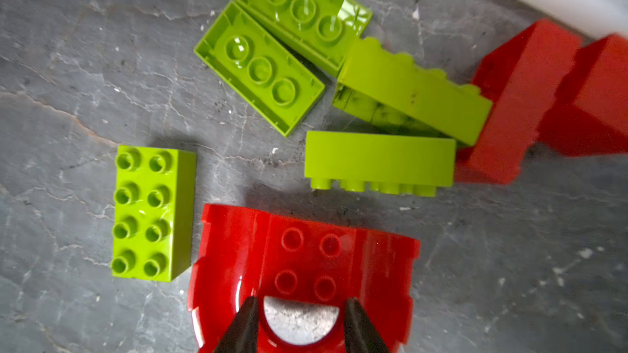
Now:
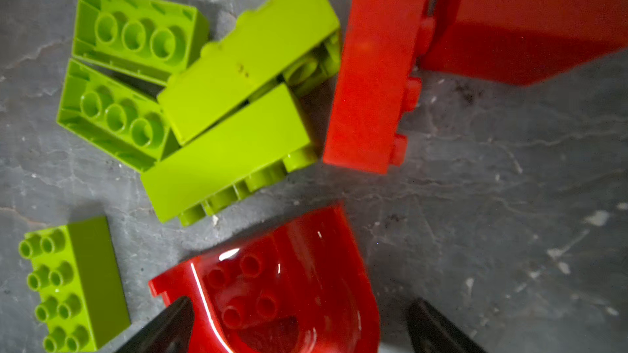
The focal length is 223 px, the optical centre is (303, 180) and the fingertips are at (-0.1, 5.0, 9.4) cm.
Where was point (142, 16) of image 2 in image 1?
out of view
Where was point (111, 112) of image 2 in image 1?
[256, 63]
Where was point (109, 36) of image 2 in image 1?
out of view
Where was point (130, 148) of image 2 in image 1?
[260, 101]
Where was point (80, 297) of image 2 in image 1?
[170, 225]
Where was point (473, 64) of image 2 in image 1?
[550, 132]
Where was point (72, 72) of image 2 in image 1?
[228, 12]
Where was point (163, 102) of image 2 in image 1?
[345, 69]
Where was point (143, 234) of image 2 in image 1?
[234, 182]
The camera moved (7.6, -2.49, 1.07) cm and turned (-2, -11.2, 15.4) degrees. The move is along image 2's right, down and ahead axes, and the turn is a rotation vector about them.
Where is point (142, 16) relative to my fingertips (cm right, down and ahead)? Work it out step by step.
In image 1: out of view, so can't triangulate
Depth by eye: about 10.2 cm
Right of the camera: about -7.4 cm
Down from the camera: about -7.1 cm
Offset = (right, down, depth) - fingertips = (-7.4, -7.1, 10.2) - (-0.1, 5.0, 9.4) = (-7.3, -12.1, 0.8) cm
Would the fingertips close on that exact spot? no
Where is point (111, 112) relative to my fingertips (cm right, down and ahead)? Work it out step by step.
In image 1: (256, 63)
Lens distortion: small
With the camera's turn undone = (256, 63) rotated by (2, 11.2, -15.4) degrees = (270, 68)
Disparity in x = 270 - 111 = 159 px
Pixels from centre = 270 - 303 = -33 px
Depth = (focal length * move right - pixels from centre * move ahead) / disparity = (223 * 7.6 - (-33) * 1.07) / 159 = (1694.8 - (-35.31)) / 159 = 1730.11 / 159 = 10.9 cm
Right of the camera = (x - centre x) * depth / focal length = (111 - 303) * 10.9 / 223 = -9.4 cm
Down from the camera = (y - centre y) * depth / focal length = (112 - 180) * 10.9 / 223 = -3.3 cm
Offset = (right, down, depth) - fingertips = (-9.4, -3.3, 10.9) - (-0.1, 5.0, 9.4) = (-9.3, -8.3, 1.5) cm
Would the fingertips close on that exact spot? no
